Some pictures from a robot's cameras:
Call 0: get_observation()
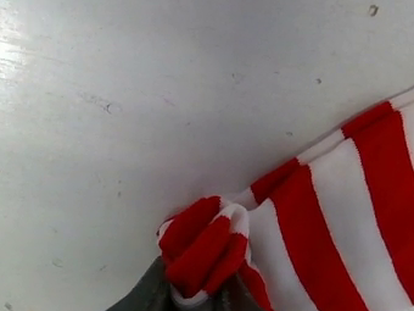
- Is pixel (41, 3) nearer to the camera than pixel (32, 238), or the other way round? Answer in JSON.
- {"estimate": "pixel (41, 3)"}
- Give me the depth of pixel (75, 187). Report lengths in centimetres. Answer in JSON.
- {"estimate_cm": 13.9}
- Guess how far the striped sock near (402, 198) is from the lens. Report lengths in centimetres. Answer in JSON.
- {"estimate_cm": 15.2}
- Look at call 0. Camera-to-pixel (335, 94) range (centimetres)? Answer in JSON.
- {"estimate_cm": 14.2}
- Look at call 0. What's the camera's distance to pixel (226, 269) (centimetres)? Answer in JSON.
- {"estimate_cm": 12.4}
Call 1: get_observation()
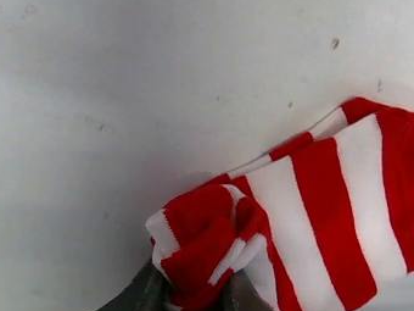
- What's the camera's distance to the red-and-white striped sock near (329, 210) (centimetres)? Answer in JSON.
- {"estimate_cm": 16.4}
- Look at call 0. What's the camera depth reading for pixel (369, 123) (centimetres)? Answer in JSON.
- {"estimate_cm": 14.6}
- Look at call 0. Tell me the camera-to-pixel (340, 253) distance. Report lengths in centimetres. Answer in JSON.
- {"estimate_cm": 15.8}
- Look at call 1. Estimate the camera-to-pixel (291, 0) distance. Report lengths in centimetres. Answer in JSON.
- {"estimate_cm": 14.0}
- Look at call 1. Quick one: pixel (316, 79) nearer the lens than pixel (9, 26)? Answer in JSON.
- {"estimate": false}
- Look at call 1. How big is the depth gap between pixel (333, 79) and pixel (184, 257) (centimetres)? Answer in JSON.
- {"estimate_cm": 3.1}
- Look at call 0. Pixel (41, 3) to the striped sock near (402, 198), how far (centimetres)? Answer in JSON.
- {"estimate_cm": 11.9}
